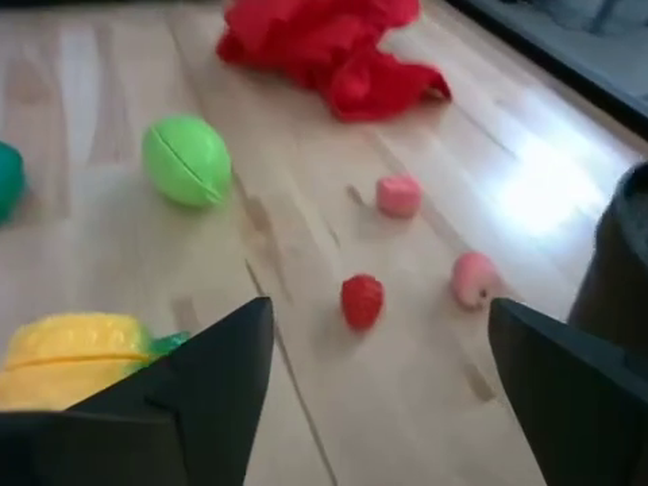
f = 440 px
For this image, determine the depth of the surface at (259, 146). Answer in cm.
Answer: 32.8 cm from the camera.
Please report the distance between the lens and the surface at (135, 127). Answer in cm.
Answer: It's 33.7 cm away.
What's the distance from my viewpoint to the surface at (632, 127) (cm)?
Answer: The camera is 37.3 cm from the surface at (632, 127).
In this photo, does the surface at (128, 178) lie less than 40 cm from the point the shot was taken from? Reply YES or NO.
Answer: YES.
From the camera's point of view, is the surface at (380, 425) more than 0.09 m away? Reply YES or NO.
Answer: YES.
